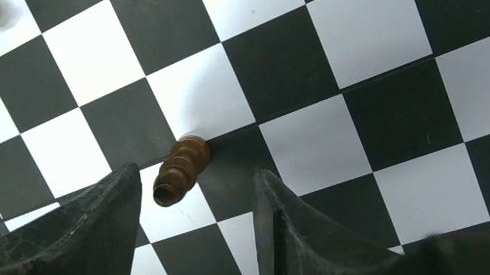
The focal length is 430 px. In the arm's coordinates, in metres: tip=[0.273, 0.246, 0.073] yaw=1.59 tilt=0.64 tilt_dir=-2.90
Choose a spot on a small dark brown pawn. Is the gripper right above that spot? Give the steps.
Small dark brown pawn: pixel (188, 160)
Spot straight below the gripper: (197, 171)
Gap right in the image ~ -0.004 m
Gap up in the image ~ 0.002 m
Image right, in the arm's axes = (cos(yaw), sin(yaw)) = (cos(1.59), sin(1.59)) = (-0.019, 1.000)
Image up, in the arm's axes = (-sin(yaw), cos(yaw)) = (-1.000, -0.019)
Move = gap right * image right + gap up * image up = -0.004 * (-0.019, 1.000) + 0.002 * (-1.000, -0.019) = (-0.002, -0.004) m
Target = tip + move = (0.273, 0.246) + (-0.002, -0.004) = (0.271, 0.242) m
Distance to move = sqrt((-0.002)**2 + (-0.004)**2) = 0.004 m
Lined up (within 0.02 m)? 0.004 < 0.02, so yes
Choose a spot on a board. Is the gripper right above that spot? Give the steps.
Board: pixel (379, 33)
Spot straight below the gripper: (197, 171)
Gap right in the image ~ 0.064 m
Gap up in the image ~ 0.047 m
Image right, in the arm's axes = (cos(yaw), sin(yaw)) = (cos(1.59), sin(1.59)) = (-0.019, 1.000)
Image up, in the arm's axes = (-sin(yaw), cos(yaw)) = (-1.000, -0.019)
Move = gap right * image right + gap up * image up = 0.064 * (-0.019, 1.000) + 0.047 * (-1.000, -0.019) = (-0.048, 0.063) m
Target = tip + move = (0.273, 0.246) + (-0.048, 0.063) = (0.225, 0.309) m
Distance to move = sqrt((-0.048)**2 + 0.063**2) = 0.079 m
Lined up (within 0.02 m)? 0.079 >= 0.02, so no
